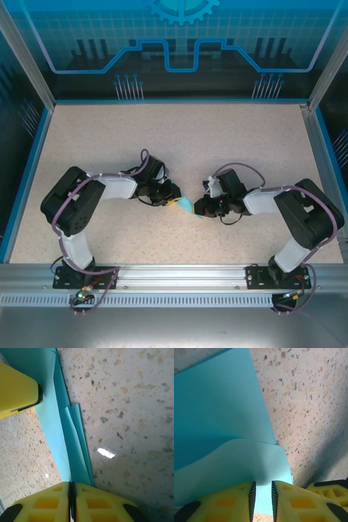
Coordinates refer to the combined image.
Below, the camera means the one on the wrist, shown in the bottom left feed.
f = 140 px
Query: What would it take, sideways and vertically, for the arm to point at the paper at (62,427)?
(A) 0.2 inches to the left / 1.4 inches down (B) 0.2 inches to the left / 1.4 inches up
Result: B
Query: Tell me the along-axis distance from the gripper's tips to the paper at (62,427). Measure in inches.
Result: 0.8 inches
